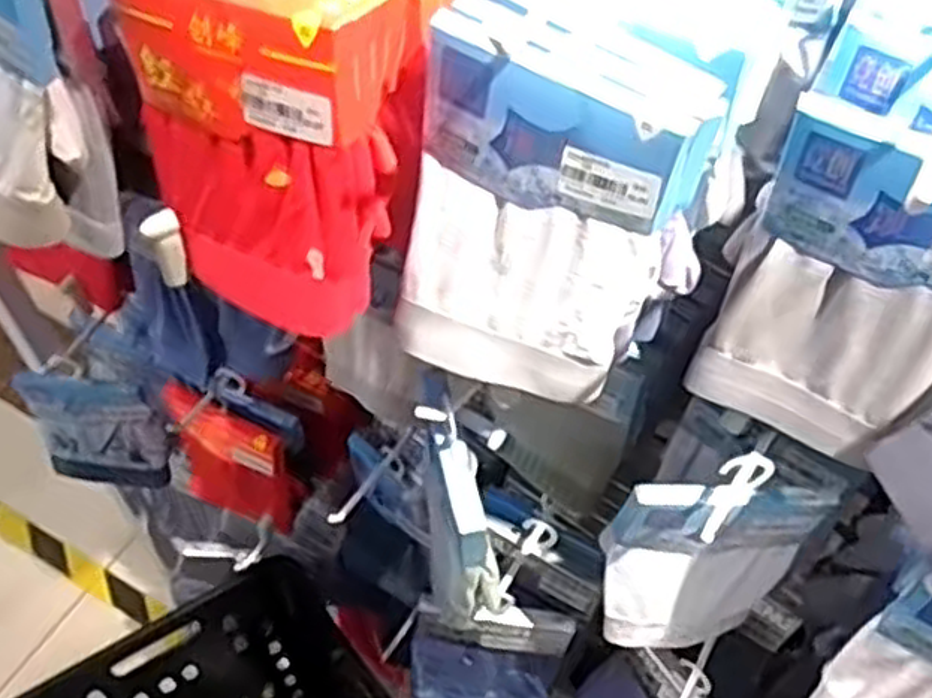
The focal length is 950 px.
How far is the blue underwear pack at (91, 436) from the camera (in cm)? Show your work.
Edges: (14, 378), (168, 481)
True size ≈ 19.6 cm
Size in the image = √((168 - 14)² + (481 - 378)²) = 185 px
Depth = focal length × true size / size in the image = 950 × 19.6 / 185 = 100.6 cm
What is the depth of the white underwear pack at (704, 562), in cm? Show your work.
Edges: (765, 456), (618, 647)
True size ≈ 15.9 cm
Size in the image = √((765 - 618)² + (647 - 456)²) = 241 px
Depth = focal length × true size / size in the image = 950 × 15.9 / 241 = 62.7 cm
